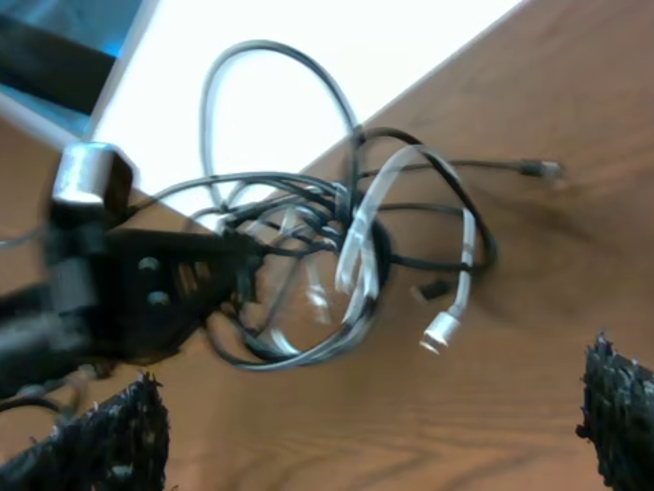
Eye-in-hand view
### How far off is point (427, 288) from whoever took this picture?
0.413 m

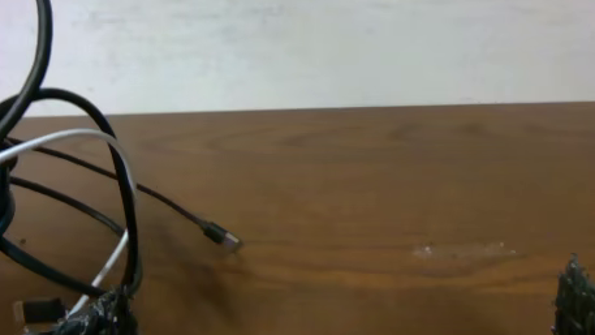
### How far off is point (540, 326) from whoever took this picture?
0.267 m

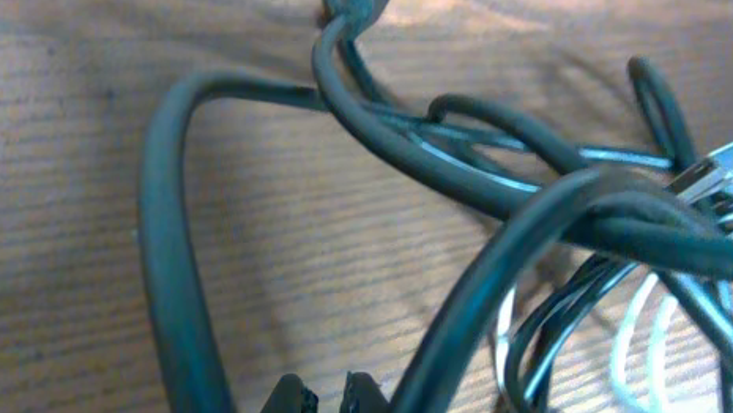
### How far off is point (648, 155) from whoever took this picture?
0.191 m

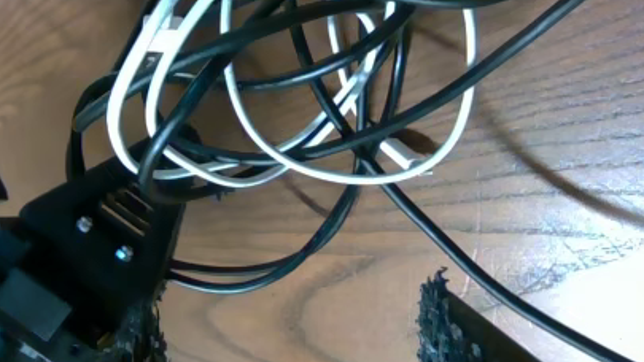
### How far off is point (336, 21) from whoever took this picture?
0.223 m

